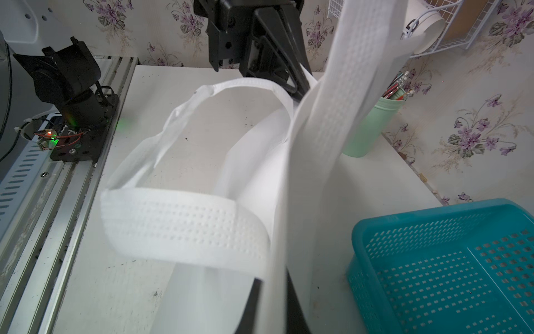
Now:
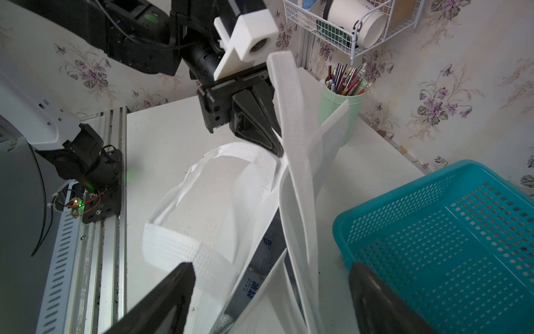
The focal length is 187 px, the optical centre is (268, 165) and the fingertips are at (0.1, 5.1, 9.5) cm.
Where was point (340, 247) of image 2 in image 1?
[358, 258]
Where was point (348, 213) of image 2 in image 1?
[372, 221]
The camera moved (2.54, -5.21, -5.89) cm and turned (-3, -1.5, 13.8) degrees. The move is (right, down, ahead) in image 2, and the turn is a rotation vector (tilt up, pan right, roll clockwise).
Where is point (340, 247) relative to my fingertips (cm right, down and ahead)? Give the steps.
Match in image 1: (358, 258)
Lens distortion: small
With the camera's turn undone = (358, 258) rotated by (3, 1.5, -13.8) degrees = (380, 223)
Disparity in x = 380 - 340 = 40 px
Pixels from centre = 380 - 268 = 112 px
Depth = (focal length × move right - pixels from centre × move ahead) / disparity = (187 × 2.54 - 112 × (-5.89)) / 40 = (474.98 - (-659.68)) / 40 = 1134.66 / 40 = 28.4 cm
Right of the camera ≈ 11.0 cm
Down from the camera ≈ 11.6 cm
From the fingertips = (right, down, depth) - fingertips = (11.0, 11.6, 28.4) - (0.1, 5.1, 9.5) = (10.9, 6.5, 18.9) cm
Between the fingers? no
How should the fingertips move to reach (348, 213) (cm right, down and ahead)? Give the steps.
Match in image 1: (372, 221)
Lens distortion: small
With the camera's turn undone = (372, 221) rotated by (3, 1.5, -13.8) degrees = (387, 184)
Disparity in x = 387 - 348 = 39 px
Pixels from centre = 387 - 268 = 119 px
Depth = (focal length × move right - pixels from centre × move ahead) / disparity = (187 × 2.54 - 119 × (-5.89)) / 39 = (474.98 - (-700.91)) / 39 = 1175.89 / 39 = 30.2 cm
Right of the camera ≈ 12.8 cm
Down from the camera ≈ 7.2 cm
From the fingertips = (right, down, depth) - fingertips = (12.8, 7.2, 30.2) - (0.1, 5.1, 9.5) = (12.7, 2.1, 20.7) cm
Between the fingers? no
